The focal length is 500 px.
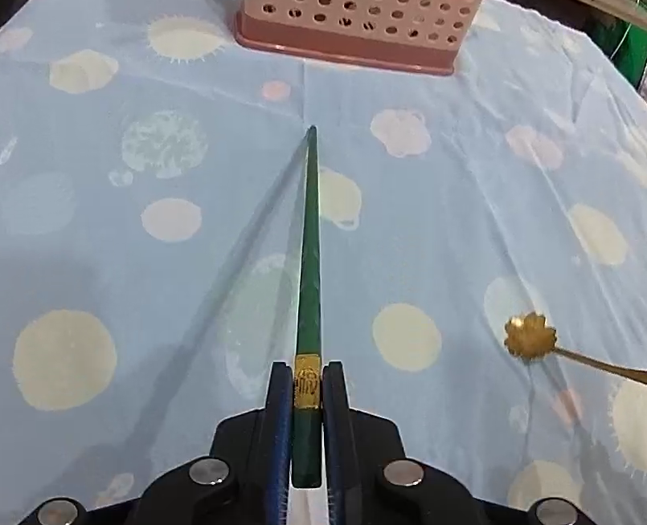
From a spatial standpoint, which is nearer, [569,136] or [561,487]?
[561,487]

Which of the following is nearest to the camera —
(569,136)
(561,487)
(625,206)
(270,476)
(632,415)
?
(270,476)

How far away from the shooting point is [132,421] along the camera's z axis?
17.8 centimetres

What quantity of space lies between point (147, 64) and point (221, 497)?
0.307 metres

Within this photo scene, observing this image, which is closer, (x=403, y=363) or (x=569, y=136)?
(x=403, y=363)

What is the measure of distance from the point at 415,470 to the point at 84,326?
16.8cm

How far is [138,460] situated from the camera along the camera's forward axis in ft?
0.558

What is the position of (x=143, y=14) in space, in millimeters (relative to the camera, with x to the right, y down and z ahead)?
(-142, -196, 338)

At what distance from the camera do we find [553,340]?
240 millimetres

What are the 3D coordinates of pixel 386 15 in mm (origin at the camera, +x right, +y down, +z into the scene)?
(48, -184, 335)

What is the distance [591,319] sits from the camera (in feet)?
0.863

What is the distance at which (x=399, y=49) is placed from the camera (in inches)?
14.31

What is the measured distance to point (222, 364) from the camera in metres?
0.202

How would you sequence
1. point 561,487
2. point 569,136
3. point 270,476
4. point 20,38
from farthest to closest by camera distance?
1. point 569,136
2. point 20,38
3. point 561,487
4. point 270,476

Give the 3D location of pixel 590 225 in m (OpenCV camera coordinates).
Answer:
(0.189, -0.025, 0.313)

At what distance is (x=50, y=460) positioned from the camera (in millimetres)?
160

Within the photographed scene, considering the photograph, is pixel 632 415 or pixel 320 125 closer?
pixel 632 415

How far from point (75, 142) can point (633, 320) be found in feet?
1.169

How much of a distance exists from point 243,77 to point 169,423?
233 mm

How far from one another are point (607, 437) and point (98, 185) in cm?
30.1

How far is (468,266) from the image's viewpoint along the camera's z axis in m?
0.264

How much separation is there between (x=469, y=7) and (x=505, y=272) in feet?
0.725

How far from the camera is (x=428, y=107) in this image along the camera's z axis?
0.343 m
